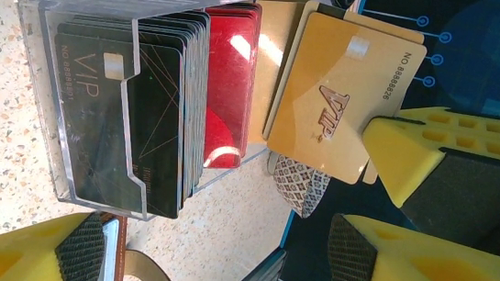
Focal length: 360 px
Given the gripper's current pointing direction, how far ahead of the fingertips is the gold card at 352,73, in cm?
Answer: 9.6 cm
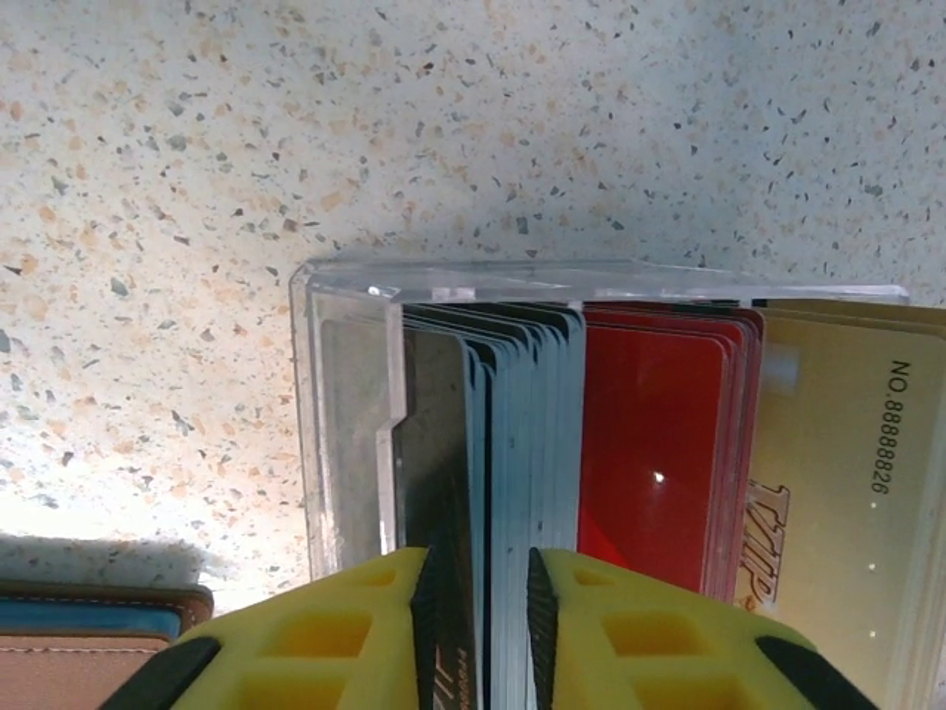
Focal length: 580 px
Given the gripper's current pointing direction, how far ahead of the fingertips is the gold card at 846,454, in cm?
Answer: 1.5 cm
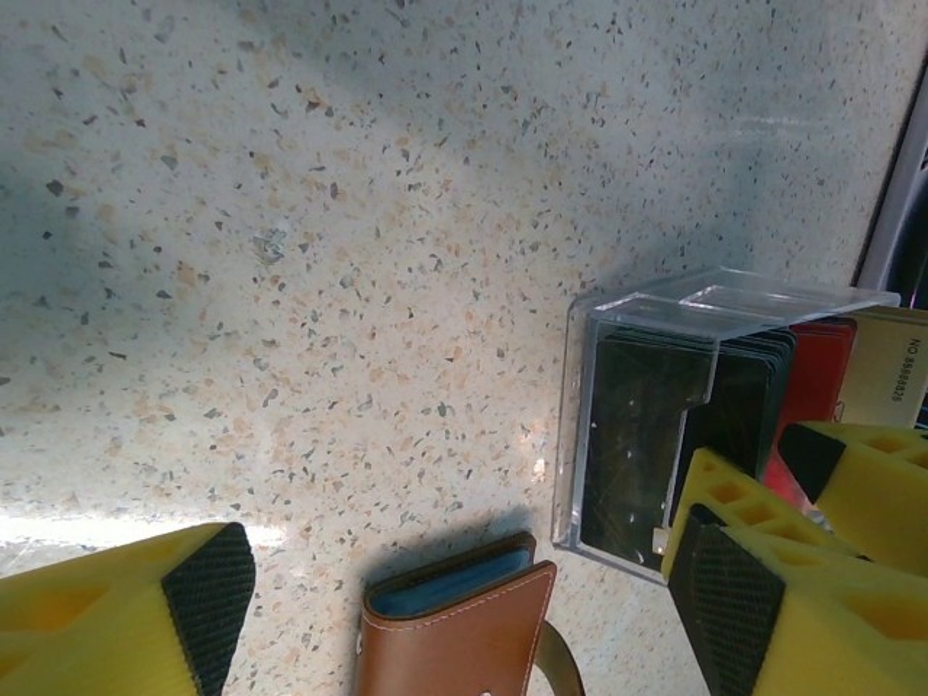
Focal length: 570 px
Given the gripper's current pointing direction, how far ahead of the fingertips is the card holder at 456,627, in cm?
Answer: 5.1 cm
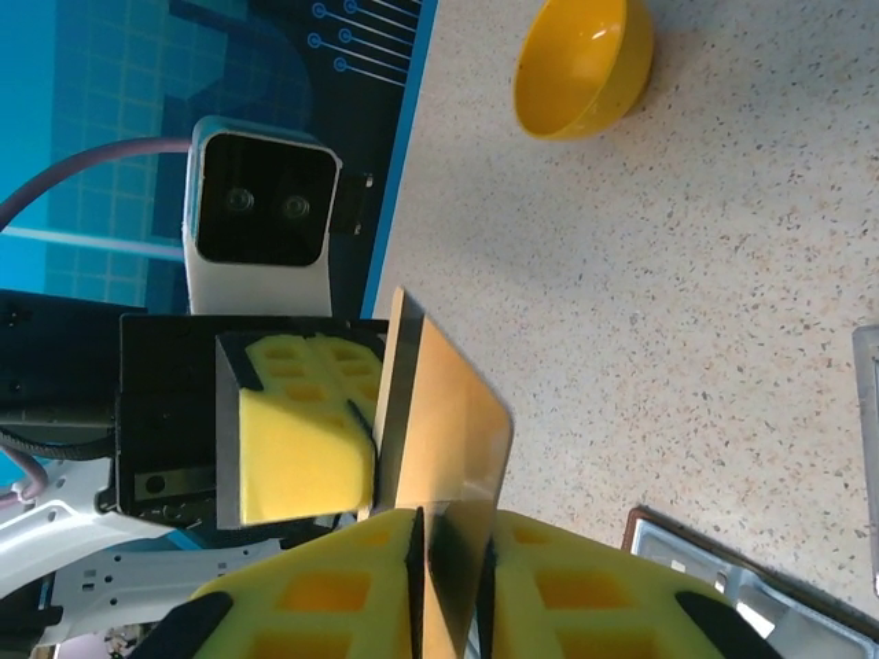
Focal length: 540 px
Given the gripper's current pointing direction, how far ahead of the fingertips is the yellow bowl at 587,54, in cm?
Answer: 37.9 cm
